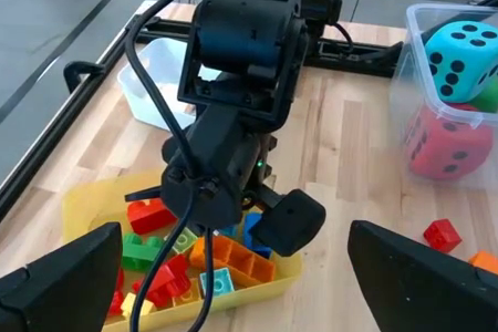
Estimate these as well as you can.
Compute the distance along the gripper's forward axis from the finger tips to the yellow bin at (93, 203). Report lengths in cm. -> About 34.1 centimetres, forward only.
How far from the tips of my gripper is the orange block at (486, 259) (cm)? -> Approximately 44.6 centimetres.
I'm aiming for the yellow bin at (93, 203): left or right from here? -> Left, that's it.
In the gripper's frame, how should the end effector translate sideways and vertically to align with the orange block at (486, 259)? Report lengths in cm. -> You'd move 31.6 centimetres to the right and 18.1 centimetres down.
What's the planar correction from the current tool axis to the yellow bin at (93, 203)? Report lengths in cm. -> The alignment correction needed for the yellow bin at (93, 203) in the gripper frame is 16.2 centimetres to the left and 14.7 centimetres down.
